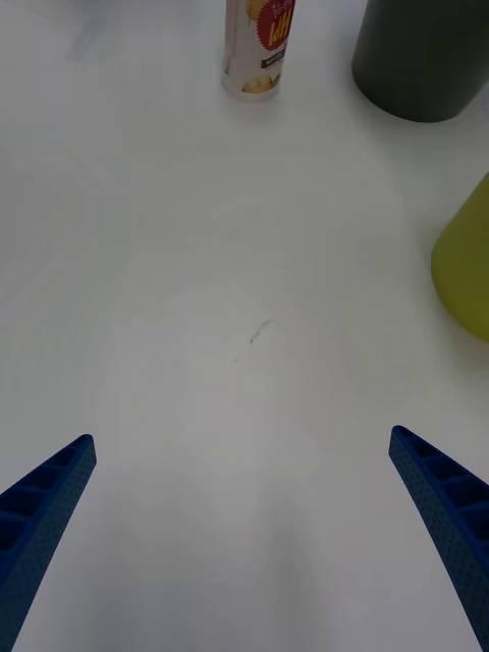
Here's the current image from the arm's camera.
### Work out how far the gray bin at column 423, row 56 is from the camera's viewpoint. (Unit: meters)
0.402 m or so.

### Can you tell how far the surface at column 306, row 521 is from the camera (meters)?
It's about 0.290 m away.

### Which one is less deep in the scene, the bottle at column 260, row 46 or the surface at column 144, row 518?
Should be the surface at column 144, row 518.

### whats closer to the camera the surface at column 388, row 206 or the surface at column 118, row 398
The surface at column 118, row 398 is closer to the camera.

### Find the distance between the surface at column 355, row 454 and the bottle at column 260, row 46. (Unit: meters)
roughly 0.386 m

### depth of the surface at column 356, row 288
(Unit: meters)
Depth: 0.372 m.

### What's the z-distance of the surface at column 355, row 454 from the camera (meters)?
It's roughly 0.313 m from the lens.

